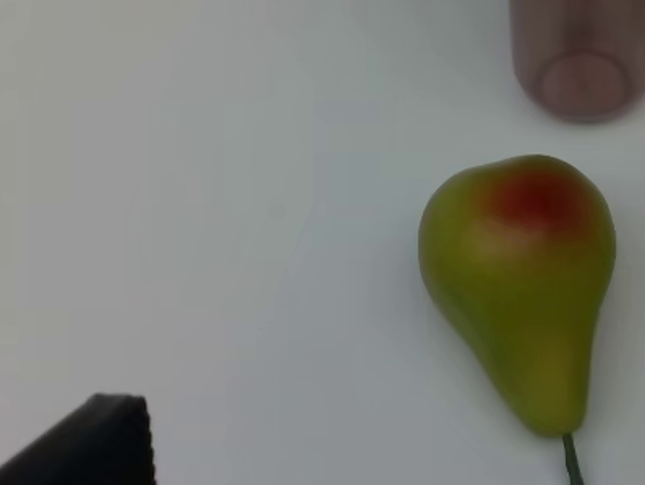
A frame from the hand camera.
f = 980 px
the pear at <522, 284> lateral position vs fingertips (cm; positive means left) ... -2.5
the pear at <522, 284> offset from the jaw tips along pointing direction (cm) ... 19.1
